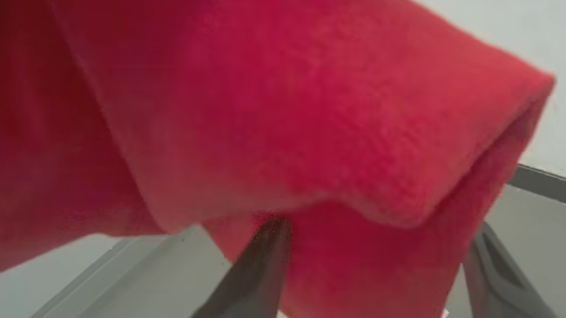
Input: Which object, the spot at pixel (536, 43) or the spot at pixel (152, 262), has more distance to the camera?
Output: the spot at pixel (152, 262)
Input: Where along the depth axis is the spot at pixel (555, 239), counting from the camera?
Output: 21.3 inches
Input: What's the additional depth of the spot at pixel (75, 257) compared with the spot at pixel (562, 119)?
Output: 8.2 inches
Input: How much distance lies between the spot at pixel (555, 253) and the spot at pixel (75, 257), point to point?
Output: 28.1 inches
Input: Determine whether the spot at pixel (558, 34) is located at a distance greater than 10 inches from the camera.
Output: yep
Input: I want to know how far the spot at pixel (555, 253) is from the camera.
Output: 20.7 inches
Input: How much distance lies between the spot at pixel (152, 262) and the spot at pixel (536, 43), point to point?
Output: 26.9 inches
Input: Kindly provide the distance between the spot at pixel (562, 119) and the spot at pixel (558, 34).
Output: 4.6 inches
